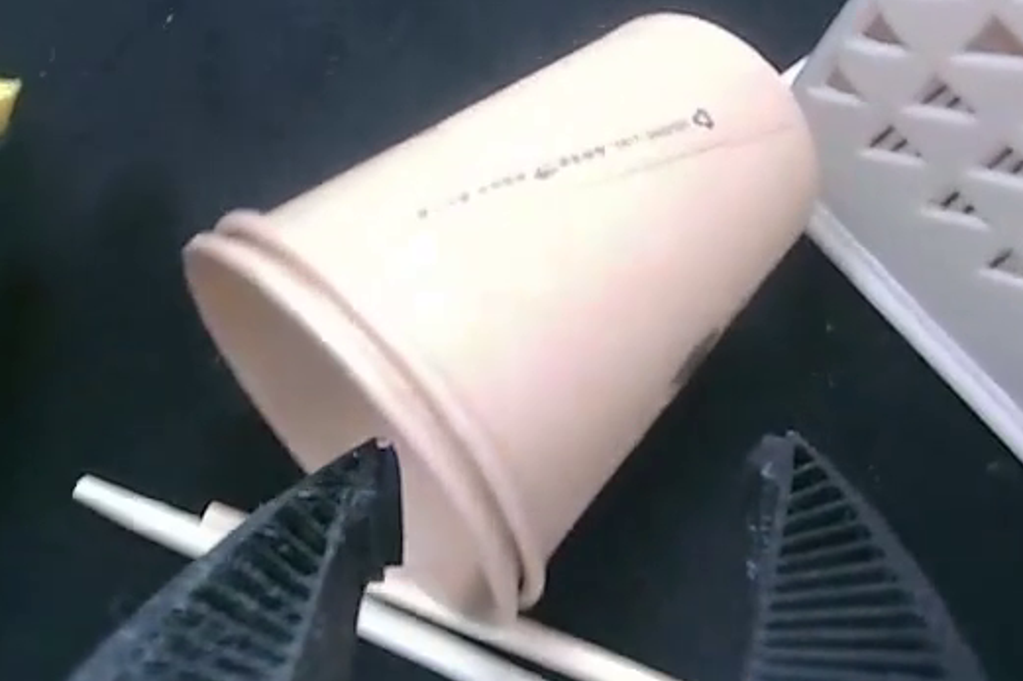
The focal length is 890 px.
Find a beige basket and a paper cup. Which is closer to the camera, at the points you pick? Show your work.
Beige basket: pixel (970, 126), depth ≈ 15.5 cm
Paper cup: pixel (519, 283), depth ≈ 12.2 cm
Depths: 12.2 < 15.5
Answer: paper cup
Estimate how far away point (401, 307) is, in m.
0.114
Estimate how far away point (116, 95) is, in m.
0.187
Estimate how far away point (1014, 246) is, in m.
0.161
